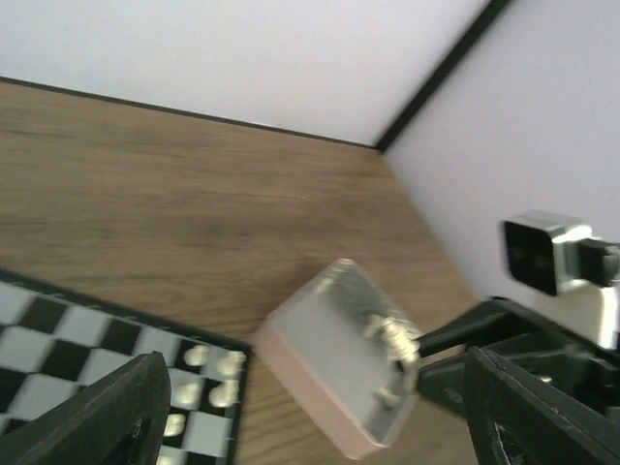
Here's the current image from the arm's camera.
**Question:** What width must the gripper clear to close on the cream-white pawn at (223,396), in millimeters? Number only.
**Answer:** 26

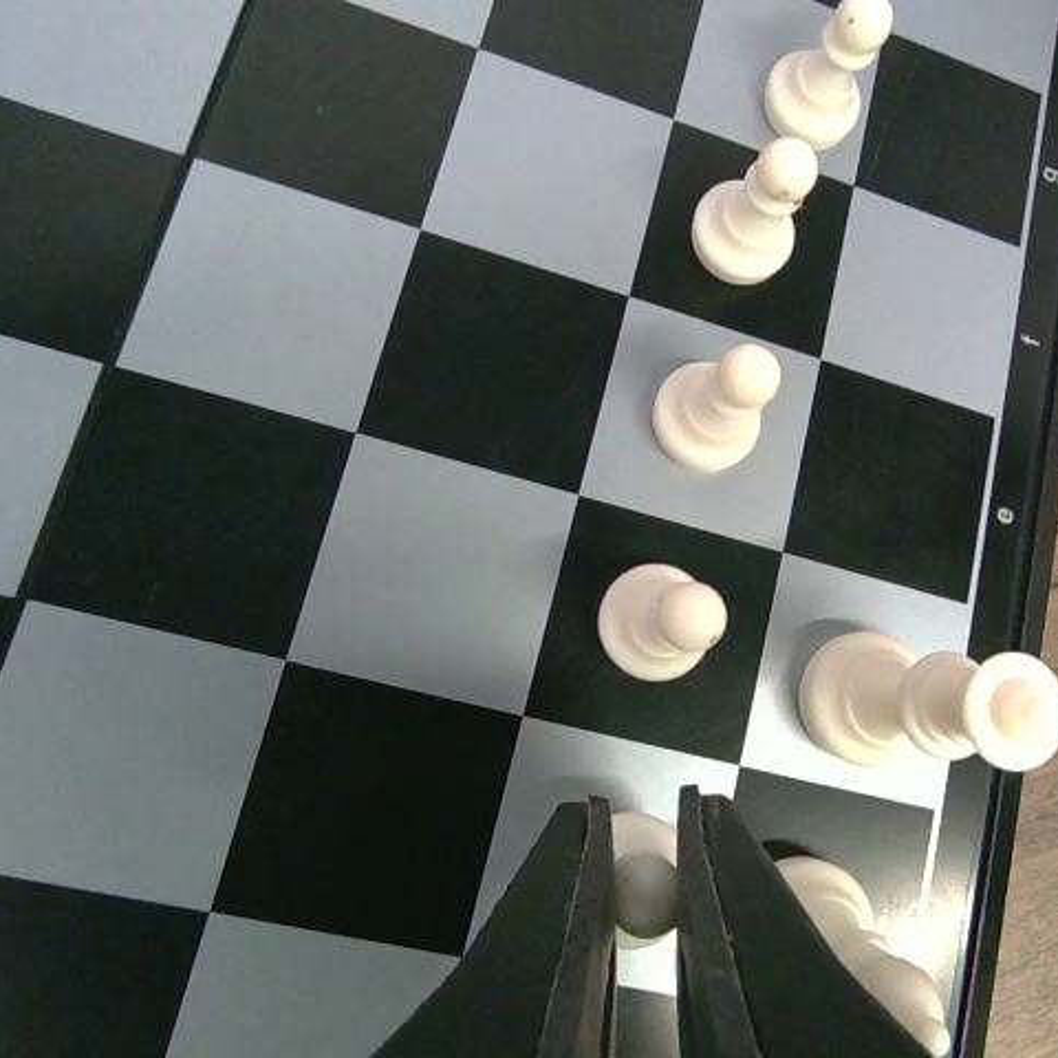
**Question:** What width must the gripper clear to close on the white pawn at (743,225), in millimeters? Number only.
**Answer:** 14

